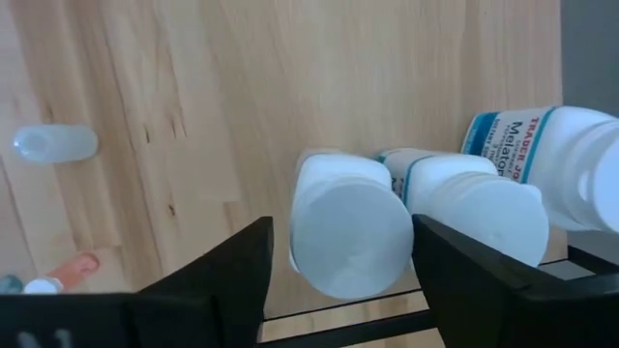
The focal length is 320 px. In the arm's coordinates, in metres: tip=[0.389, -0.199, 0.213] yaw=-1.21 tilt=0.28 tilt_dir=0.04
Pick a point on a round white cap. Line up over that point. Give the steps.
Round white cap: pixel (351, 222)
Going straight down, the gripper lands at: (342, 229)
Error right in the image ≈ 0.000 m
Error up in the image ≈ 0.005 m
Image right, in the arm's axes = (cos(yaw), sin(yaw)) = (cos(-1.21), sin(-1.21)) = (0.353, -0.936)
Image up, in the arm's axes = (-sin(yaw), cos(yaw)) = (0.936, 0.353)
Move = error right × image right + error up × image up = 0.000 × (0.353, -0.936) + 0.005 × (0.936, 0.353) = (0.005, 0.002) m
Target = tip + move = (0.389, -0.199) + (0.005, 0.002) = (0.394, -0.197) m
Length of the move = √(0.005² + 0.002²) = 0.005 m
Lined up before the move (within 0.02 m)? 0.005 < 0.02, so yes
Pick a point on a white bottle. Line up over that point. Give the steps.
White bottle: pixel (551, 145)
Going straight down, the gripper lands at: (342, 229)
Error right in the image ≈ 0.084 m
Error up in the image ≈ 0.029 m
Image right, in the arm's axes = (cos(yaw), sin(yaw)) = (cos(-1.21), sin(-1.21)) = (0.353, -0.936)
Image up, in the arm's axes = (-sin(yaw), cos(yaw)) = (0.936, 0.353)
Move = error right × image right + error up × image up = 0.084 × (0.353, -0.936) + 0.029 × (0.936, 0.353) = (0.057, -0.068) m
Target = tip + move = (0.389, -0.199) + (0.057, -0.068) = (0.446, -0.267) m
Length of the move = √(0.057² + (-0.068)²) = 0.089 m
Lined up before the move (within 0.02 m)? 0.089 ≥ 0.02, so no
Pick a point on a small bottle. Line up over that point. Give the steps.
Small bottle: pixel (48, 144)
Going straight down, the gripper lands at: (342, 229)
Error right in the image ≈ -0.206 m
Error up in the image ≈ 0.030 m
Image right, in the arm's axes = (cos(yaw), sin(yaw)) = (cos(-1.21), sin(-1.21)) = (0.353, -0.936)
Image up, in the arm's axes = (-sin(yaw), cos(yaw)) = (0.936, 0.353)
Move = error right × image right + error up × image up = -0.206 × (0.353, -0.936) + 0.030 × (0.936, 0.353) = (-0.045, 0.203) m
Target = tip + move = (0.389, -0.199) + (-0.045, 0.203) = (0.344, 0.004) m
Length of the move = √((-0.045)² + 0.203²) = 0.208 m
Lined up before the move (within 0.02 m)? 0.208 ≥ 0.02, so no
